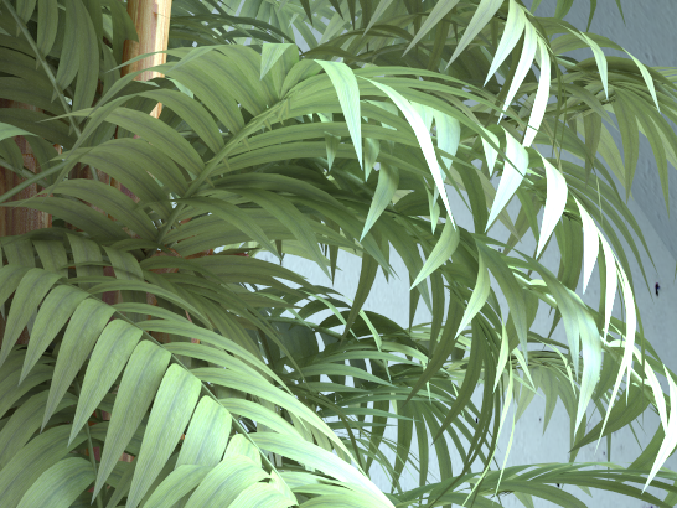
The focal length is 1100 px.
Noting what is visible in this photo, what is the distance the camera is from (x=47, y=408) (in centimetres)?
40

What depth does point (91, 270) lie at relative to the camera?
509mm

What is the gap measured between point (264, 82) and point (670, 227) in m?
1.56

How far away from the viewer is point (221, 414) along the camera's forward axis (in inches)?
15.5

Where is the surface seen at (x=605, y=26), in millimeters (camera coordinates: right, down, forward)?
(398, -339, 1707)

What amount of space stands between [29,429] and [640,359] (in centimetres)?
28

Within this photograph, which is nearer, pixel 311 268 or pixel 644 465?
pixel 644 465

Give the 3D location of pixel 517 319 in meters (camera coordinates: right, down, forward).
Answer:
(0.08, 0.03, 0.50)

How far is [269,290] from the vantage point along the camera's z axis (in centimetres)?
72

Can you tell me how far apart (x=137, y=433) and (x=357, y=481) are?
0.09 metres

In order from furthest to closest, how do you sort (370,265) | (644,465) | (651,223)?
(651,223), (644,465), (370,265)

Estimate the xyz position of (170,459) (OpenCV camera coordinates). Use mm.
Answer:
(-61, 74, 392)

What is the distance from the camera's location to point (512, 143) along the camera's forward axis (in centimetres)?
49

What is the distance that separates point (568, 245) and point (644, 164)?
1.35 metres

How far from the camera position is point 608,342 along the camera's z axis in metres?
0.63

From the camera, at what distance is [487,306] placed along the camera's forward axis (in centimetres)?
52

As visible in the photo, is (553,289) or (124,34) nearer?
(553,289)

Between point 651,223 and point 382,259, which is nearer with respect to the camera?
point 382,259

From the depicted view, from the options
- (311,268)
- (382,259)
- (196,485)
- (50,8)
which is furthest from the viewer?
(311,268)

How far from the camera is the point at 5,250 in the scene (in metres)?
0.53

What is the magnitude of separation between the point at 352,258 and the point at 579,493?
55 centimetres

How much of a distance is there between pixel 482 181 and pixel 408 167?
27 cm

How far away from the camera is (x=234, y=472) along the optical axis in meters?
0.35
